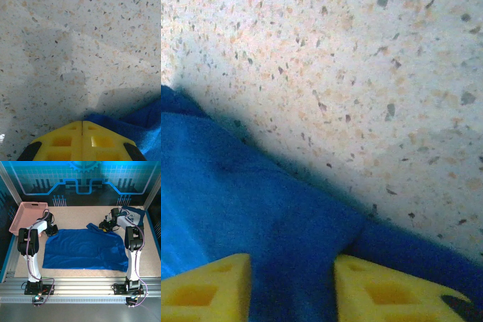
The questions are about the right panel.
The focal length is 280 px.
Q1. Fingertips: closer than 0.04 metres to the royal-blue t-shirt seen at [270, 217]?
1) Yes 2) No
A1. 1

